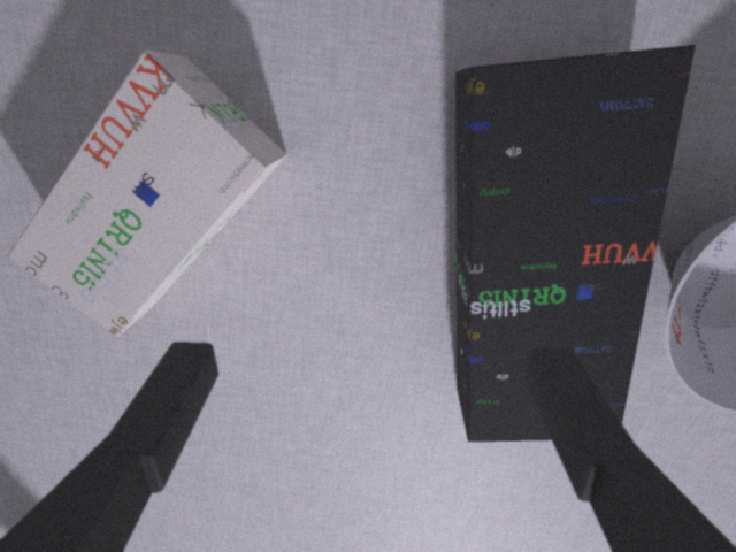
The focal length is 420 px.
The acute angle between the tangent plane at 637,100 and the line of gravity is 90°.
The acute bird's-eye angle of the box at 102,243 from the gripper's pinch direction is 46°.
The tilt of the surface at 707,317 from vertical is 90°.
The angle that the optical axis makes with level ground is 66°.
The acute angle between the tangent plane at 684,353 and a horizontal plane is 57°.
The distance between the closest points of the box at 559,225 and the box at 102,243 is 8 cm.
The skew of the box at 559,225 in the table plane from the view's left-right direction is 85°.
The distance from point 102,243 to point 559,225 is 19 cm.
